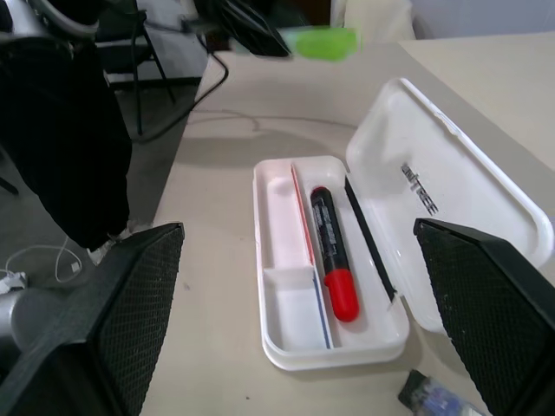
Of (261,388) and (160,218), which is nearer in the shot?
(261,388)

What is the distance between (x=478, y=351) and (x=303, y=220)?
20.4 cm

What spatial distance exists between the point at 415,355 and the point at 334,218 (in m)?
0.111

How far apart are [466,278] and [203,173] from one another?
30.7cm

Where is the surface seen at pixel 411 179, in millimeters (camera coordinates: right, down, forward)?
(100, -20, 244)

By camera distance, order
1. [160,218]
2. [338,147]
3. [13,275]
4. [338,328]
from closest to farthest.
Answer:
[338,328] < [160,218] < [338,147] < [13,275]

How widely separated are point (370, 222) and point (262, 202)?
9.7 centimetres

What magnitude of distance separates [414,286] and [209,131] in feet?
1.009

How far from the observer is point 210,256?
268 millimetres

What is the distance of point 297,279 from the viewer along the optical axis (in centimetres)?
23.8

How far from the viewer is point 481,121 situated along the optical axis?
0.426 meters

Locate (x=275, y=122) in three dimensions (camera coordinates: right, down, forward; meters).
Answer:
(0.004, -0.109, 0.435)

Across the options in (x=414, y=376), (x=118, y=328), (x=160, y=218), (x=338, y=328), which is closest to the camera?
(x=118, y=328)

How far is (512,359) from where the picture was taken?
2.45 inches

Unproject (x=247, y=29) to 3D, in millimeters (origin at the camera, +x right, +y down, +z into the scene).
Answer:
(-17, -124, 235)

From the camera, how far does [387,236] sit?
0.251 m

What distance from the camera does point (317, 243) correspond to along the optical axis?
0.891ft

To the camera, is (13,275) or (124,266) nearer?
(124,266)

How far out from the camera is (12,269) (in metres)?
1.187

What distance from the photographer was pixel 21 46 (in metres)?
0.300

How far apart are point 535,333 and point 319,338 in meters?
0.165

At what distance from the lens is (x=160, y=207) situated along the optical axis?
0.317m

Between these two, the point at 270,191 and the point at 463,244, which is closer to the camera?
the point at 463,244
